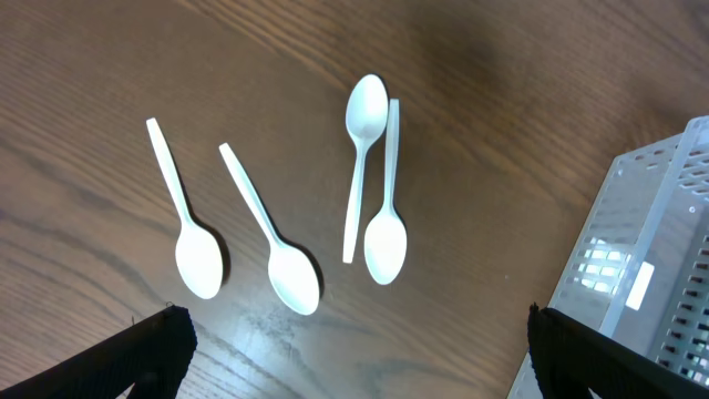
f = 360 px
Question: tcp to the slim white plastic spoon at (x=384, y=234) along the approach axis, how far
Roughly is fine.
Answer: The slim white plastic spoon at (x=384, y=234): 20cm.

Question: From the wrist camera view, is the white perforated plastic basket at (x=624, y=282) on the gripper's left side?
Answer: no

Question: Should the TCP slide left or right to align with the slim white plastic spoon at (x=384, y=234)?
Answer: I'd say right.

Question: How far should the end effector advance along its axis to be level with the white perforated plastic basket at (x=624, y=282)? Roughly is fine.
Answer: 13cm more.

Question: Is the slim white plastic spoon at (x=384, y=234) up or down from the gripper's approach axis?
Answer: Shift down.

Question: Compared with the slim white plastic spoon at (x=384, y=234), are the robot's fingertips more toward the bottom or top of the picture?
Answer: The robot's fingertips are closer to the bottom edge than the slim white plastic spoon at (x=384, y=234).

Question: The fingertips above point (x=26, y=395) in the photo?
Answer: Yes.

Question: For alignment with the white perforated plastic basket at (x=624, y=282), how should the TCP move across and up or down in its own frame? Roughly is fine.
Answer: Move 19cm right and 9cm down.

